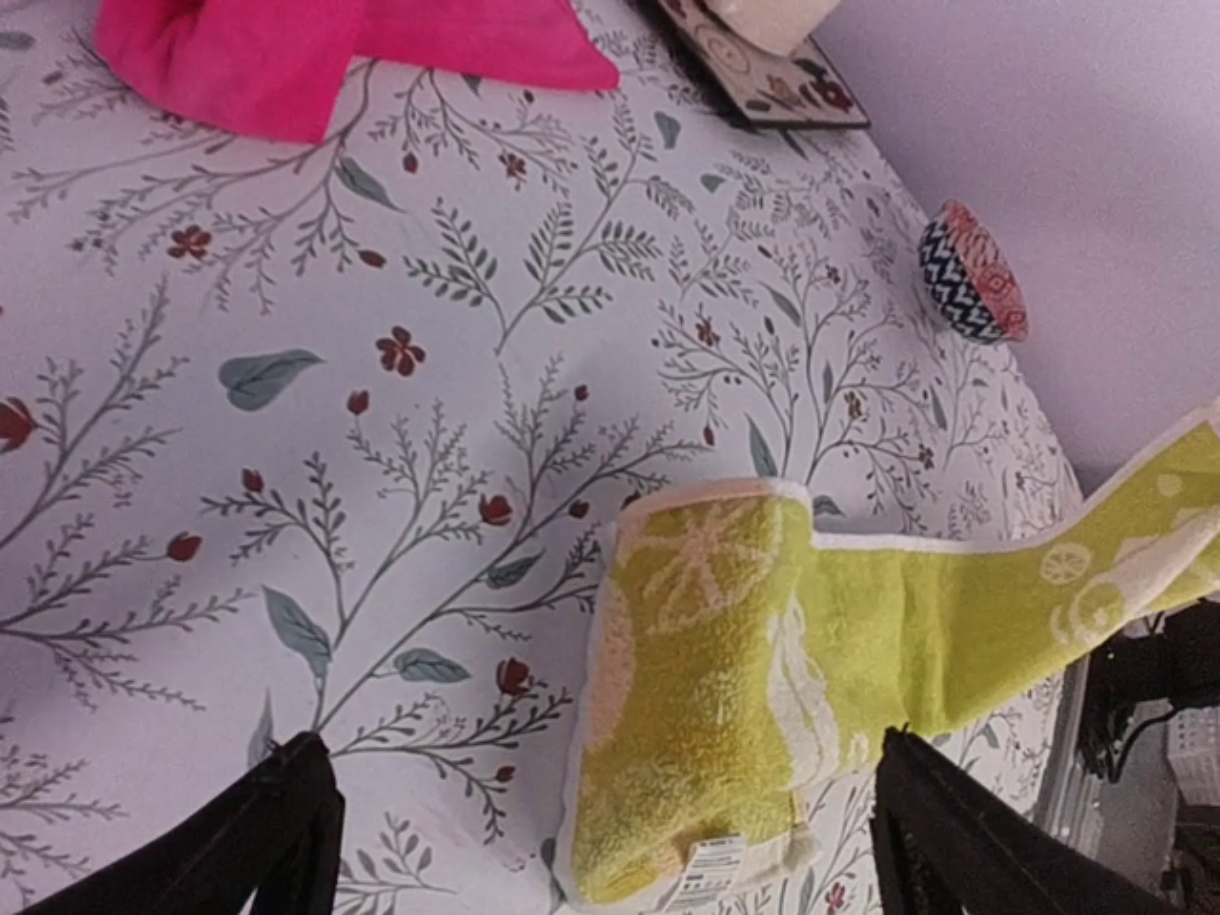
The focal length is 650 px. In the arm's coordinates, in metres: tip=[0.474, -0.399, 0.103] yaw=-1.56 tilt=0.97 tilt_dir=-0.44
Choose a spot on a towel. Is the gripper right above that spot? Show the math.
Towel: at (759, 647)
Where the gripper would land: (426, 739)
Error right in the image ≈ 0.065 m
Error up in the image ≈ 0.026 m
Image right, in the arm's axes = (cos(yaw), sin(yaw)) = (cos(-1.56), sin(-1.56)) = (0.011, -1.000)
Image up, in the arm's axes = (-sin(yaw), cos(yaw)) = (1.000, 0.011)
Move = error right · image right + error up · image up = 0.065 · (0.011, -1.000) + 0.026 · (1.000, 0.011) = (0.027, -0.065) m
New position = tip + move = (0.474, -0.399) + (0.027, -0.065) = (0.501, -0.464) m
Distance to move = √(0.027² + (-0.065)²) = 0.070 m
Lined up (within 0.02 m)? 0.070 ≥ 0.02, so no
